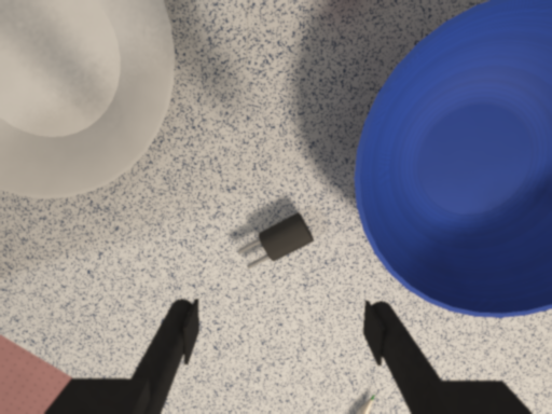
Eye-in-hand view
Left or right of the claw is the plate seen at (80, 91)?
A) left
B) right
Answer:
A
How far must the end effector travel sideways and vertically to aim directly at the bowl seen at (466, 164)?
A) right: 12 cm, up: 5 cm
B) left: 12 cm, up: 5 cm
C) left: 12 cm, down: 5 cm
D) right: 12 cm, down: 5 cm
Answer:
A
Should the arm shift up or down, in the image from its camera, to be aimed at the plate seen at (80, 91)?
A) up
B) down
Answer:
A
What left-right shift would put the TCP in line with the spot at (146, 238)?
A) left: 9 cm
B) right: 9 cm
Answer:
A
Does the spot at (125, 234) lie on the left-hand or right-hand side of the gripper?
A) left
B) right
Answer:
A
Which way should you move, and how far in each direction, so you point directly at the spot at (513, 5)?
A) left: 11 cm, down: 14 cm
B) left: 11 cm, up: 14 cm
C) right: 11 cm, down: 14 cm
D) right: 11 cm, up: 14 cm
Answer:
D
